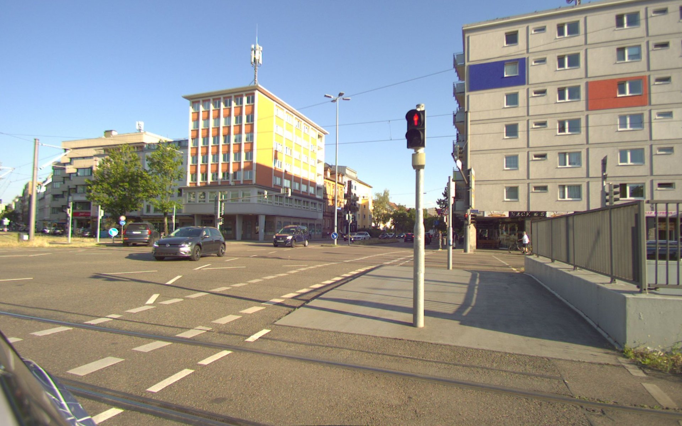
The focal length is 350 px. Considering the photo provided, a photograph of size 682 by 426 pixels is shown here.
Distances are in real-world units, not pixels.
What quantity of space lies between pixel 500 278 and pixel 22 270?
15.4m

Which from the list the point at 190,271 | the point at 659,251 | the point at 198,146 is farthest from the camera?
the point at 198,146

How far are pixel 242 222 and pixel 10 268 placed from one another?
1747 inches

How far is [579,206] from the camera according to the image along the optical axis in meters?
29.9

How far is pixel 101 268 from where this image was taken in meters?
12.6

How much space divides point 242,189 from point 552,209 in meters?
39.7

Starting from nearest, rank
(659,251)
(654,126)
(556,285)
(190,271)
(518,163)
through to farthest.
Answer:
(659,251) < (556,285) < (190,271) < (654,126) < (518,163)

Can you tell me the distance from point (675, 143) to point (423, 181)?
34215 millimetres

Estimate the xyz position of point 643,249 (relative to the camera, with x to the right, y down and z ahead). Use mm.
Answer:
(3913, 459, 4509)

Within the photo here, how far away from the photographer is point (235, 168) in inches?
2134

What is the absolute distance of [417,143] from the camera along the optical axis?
5.11 metres

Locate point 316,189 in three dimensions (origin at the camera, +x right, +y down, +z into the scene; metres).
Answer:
(-4.00, -4.40, 73.23)

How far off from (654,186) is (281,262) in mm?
30538

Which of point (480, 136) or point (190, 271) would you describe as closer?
point (190, 271)

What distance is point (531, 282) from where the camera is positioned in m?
9.38

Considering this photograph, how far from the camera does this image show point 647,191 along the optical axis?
93.2 feet

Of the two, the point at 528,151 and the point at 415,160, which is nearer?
the point at 415,160

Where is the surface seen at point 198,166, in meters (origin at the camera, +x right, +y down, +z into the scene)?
(-21.95, -7.01, 56.68)

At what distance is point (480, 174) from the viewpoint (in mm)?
32885

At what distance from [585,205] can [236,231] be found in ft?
162

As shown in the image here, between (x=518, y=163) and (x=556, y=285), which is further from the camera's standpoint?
(x=518, y=163)

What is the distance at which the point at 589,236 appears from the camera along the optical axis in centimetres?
670

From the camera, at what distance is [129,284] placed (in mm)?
9311
